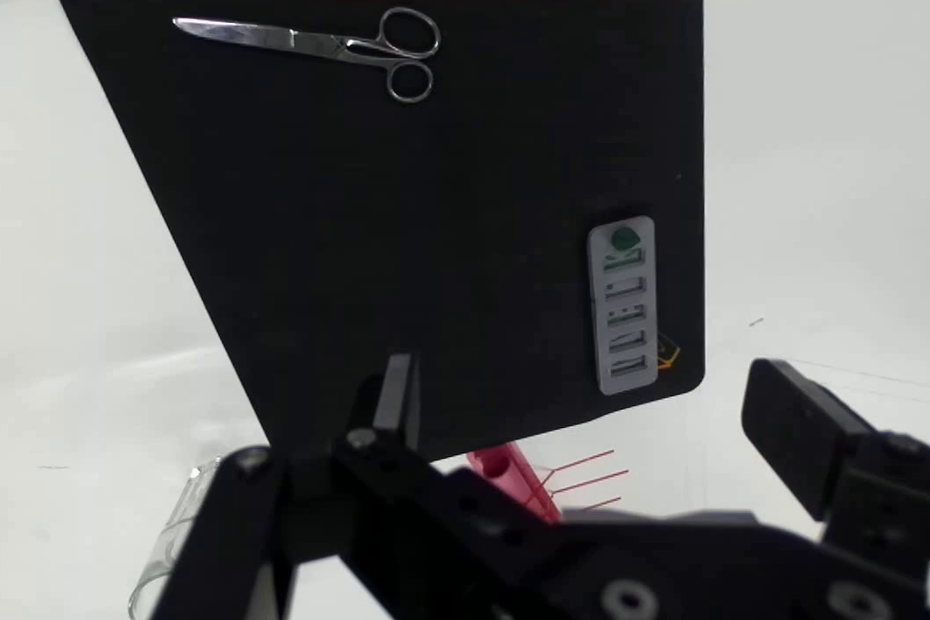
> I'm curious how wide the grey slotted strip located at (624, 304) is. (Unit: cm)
Around 5.3 centimeters.
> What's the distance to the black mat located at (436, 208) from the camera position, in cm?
Around 41.9 centimeters.
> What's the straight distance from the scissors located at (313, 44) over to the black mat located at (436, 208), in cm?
Around 12.9 centimeters.
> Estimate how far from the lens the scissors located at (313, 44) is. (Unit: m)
Around 0.362 meters.
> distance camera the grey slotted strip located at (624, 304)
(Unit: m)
Around 0.468 meters.
